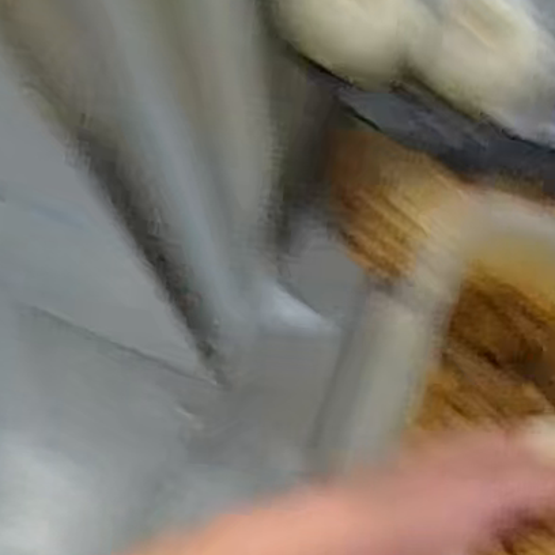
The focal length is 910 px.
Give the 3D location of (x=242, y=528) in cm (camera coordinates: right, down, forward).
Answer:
(-1.3, 9.1, 32.2)

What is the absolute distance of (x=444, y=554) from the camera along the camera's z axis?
0.343 meters

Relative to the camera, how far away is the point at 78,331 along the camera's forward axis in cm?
147.7

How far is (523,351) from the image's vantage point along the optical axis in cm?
51.1

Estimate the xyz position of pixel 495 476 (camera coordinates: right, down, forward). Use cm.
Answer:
(8.7, 8.0, 34.9)

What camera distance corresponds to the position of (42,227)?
1.434m

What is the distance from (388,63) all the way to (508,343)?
0.544 feet

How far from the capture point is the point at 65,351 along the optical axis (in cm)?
148.1

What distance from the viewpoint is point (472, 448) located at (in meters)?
0.354

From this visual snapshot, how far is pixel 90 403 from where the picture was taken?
149.8cm

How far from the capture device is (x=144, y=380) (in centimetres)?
150.8

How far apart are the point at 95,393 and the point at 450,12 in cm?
113.2

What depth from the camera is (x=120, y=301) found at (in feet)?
4.870

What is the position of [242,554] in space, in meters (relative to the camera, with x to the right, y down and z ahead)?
(-0.013, 0.098, 0.314)

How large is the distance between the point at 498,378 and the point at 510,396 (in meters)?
0.013

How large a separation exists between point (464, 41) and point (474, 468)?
234mm
